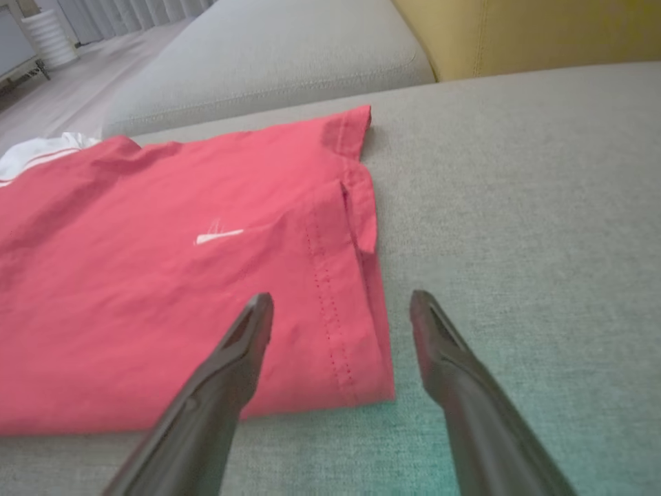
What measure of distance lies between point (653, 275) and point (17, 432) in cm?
28.4

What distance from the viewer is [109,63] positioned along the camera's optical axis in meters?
2.518

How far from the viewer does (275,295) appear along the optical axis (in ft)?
0.448

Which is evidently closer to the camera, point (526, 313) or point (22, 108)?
point (526, 313)

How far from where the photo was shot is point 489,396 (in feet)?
0.222

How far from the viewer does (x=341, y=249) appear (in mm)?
137

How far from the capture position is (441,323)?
0.090m

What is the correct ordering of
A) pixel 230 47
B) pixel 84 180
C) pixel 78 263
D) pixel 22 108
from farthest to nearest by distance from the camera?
pixel 22 108 > pixel 230 47 > pixel 84 180 > pixel 78 263

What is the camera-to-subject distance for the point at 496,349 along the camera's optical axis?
0.433ft

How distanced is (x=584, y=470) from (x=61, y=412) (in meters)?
0.196

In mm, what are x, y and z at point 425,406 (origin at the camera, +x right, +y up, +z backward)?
(36, -60, -122)

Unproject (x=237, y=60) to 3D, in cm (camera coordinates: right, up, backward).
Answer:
(-14.9, 29.9, -56.6)

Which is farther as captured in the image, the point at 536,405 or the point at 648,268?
the point at 648,268

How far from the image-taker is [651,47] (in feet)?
1.344

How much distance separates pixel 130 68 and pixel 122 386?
9.018 ft

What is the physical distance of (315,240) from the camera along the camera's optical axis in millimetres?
140

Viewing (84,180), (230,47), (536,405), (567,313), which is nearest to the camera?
(536,405)

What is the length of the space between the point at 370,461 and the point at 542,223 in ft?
0.464

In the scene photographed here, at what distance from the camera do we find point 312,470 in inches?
4.52

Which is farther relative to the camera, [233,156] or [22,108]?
[22,108]

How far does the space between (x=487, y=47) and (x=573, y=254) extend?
1.271 feet

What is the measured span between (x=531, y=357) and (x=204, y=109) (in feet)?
1.804

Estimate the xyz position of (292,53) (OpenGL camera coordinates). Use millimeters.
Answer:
(-58, 301, -549)
